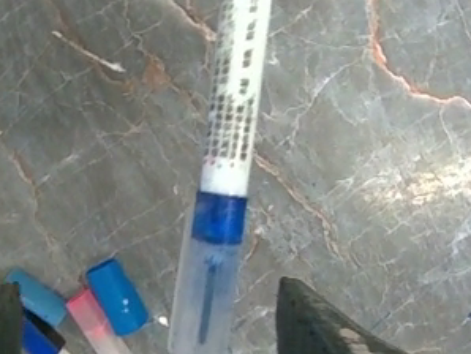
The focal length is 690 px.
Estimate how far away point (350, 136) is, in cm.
27.3
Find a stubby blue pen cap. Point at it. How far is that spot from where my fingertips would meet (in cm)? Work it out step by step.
Where the fingertips would meet: pixel (147, 296), depth ~ 14.9 cm
Stubby blue pen cap: pixel (114, 291), depth ~ 28.7 cm
Ahead = object depth - fingertip depth = 28.7 - 14.9 = 13.8 cm
Right of the fingertips ~ -1.5 cm
Down from the fingertips ~ 1.5 cm
Straight-line distance = sqrt(ahead**2 + right**2 + down**2) = sqrt(13.8**2 + (-1.5)**2 + 1.5**2) = 14.0 cm
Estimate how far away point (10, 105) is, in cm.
29.1
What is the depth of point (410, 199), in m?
0.275
